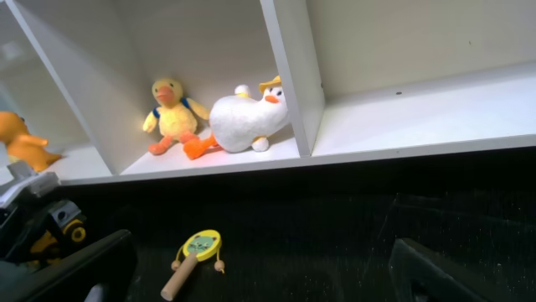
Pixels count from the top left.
Input: To reach the small yellow rattle drum, what x, y, z offset in centimeters should be added to the fingertip position? Axes are the camera's: x forward, y left, z up.
Output: 24.1, 8.3, -8.7
